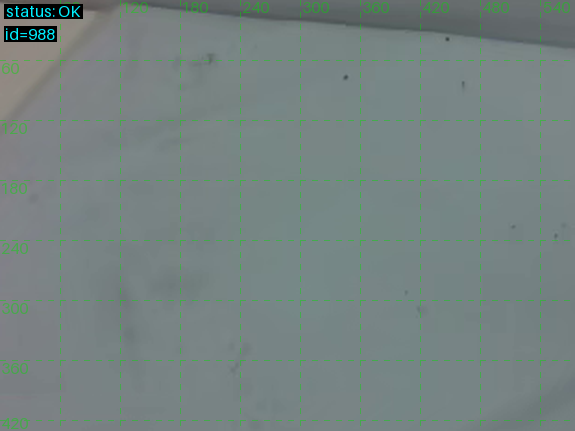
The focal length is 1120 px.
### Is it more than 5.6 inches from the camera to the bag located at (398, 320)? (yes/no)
Yes

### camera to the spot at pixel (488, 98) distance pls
14.1 inches

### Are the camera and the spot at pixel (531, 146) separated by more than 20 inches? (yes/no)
No

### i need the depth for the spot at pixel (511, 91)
14.1 inches

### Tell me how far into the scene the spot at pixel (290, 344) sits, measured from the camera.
12.4 inches

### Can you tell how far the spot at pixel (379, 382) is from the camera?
11.6 inches

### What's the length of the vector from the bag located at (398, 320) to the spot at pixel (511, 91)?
3.7 inches

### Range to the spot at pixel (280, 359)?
12.3 inches

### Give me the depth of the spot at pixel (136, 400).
12.6 inches

